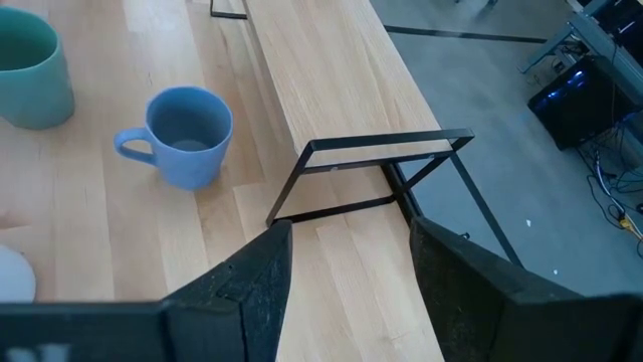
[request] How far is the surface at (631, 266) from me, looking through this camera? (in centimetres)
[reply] 213.1 cm
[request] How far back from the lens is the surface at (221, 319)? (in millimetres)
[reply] 50 mm
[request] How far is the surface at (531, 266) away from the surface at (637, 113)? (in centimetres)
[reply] 145.6 cm
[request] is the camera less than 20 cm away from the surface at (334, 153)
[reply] no
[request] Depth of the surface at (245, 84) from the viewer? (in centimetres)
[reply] 51.5 cm
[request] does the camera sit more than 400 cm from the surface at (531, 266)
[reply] no
